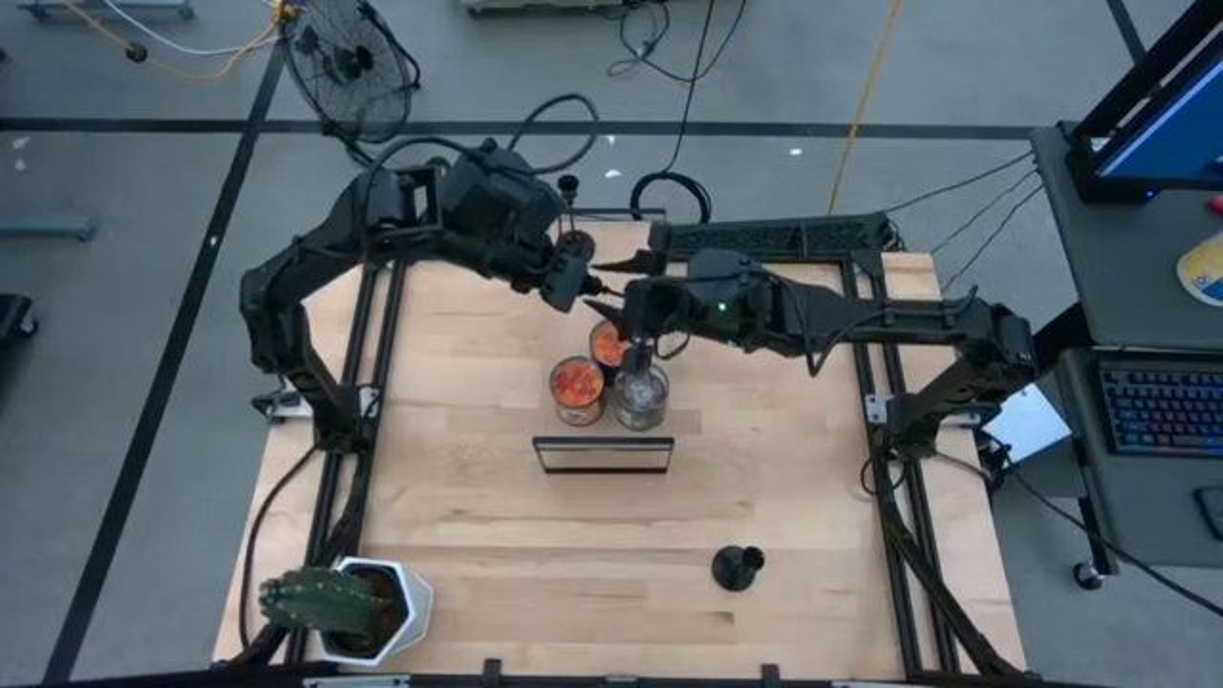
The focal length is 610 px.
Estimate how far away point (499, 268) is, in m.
0.624
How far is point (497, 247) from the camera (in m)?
0.611
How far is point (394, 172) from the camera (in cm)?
56.4
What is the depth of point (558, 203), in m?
0.632
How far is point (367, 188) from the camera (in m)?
0.541
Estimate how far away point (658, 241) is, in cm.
67.5
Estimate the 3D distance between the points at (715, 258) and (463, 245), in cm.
24.7
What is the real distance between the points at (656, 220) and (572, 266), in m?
0.136
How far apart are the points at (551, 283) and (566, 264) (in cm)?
2.7
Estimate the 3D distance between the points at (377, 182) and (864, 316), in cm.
50.2
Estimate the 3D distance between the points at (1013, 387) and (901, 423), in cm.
22.3
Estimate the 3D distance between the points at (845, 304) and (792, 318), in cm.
6.2
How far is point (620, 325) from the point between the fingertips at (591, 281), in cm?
6.7
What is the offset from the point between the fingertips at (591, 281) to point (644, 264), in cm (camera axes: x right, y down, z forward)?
6.2, -1.6, -3.1
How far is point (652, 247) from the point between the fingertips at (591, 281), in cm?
9.0
